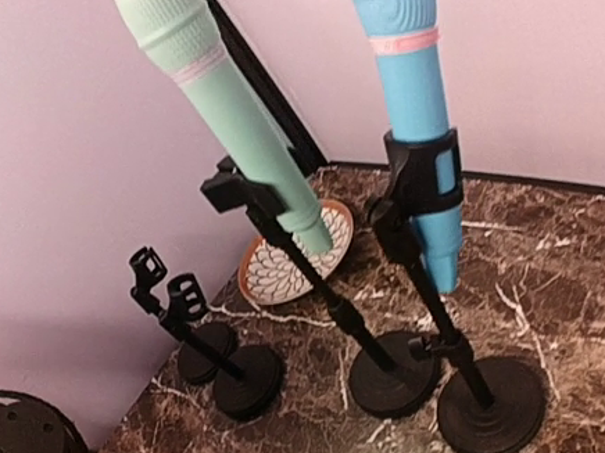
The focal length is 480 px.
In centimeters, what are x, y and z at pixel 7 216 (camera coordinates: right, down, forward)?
(-44.4, -2.1, 62.5)

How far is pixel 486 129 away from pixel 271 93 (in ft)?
1.378

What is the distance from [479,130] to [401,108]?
0.441 meters

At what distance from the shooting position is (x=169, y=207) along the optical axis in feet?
2.632

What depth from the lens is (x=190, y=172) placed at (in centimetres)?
82.1

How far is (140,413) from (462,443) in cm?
52.8

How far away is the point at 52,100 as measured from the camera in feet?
2.121

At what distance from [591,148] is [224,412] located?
59.6cm

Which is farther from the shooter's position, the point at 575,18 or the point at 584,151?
the point at 584,151

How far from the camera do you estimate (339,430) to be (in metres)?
0.505

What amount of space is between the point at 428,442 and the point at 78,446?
334mm

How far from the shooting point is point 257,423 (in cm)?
57.4

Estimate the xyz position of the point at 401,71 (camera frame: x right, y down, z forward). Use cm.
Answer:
(5.1, -8.2, 23.6)

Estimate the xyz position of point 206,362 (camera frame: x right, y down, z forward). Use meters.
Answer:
(-0.146, 0.202, 0.685)

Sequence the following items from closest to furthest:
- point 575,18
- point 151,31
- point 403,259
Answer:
point 151,31 < point 403,259 < point 575,18

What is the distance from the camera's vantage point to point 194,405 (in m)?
0.658

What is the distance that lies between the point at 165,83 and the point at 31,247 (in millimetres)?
347

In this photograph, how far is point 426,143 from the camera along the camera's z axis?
24.9 cm

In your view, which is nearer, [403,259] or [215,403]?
[403,259]

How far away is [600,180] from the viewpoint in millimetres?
546

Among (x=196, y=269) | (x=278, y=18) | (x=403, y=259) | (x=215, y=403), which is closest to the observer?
(x=403, y=259)

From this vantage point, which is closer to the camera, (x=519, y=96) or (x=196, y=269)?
(x=519, y=96)

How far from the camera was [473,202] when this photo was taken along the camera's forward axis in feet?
2.102
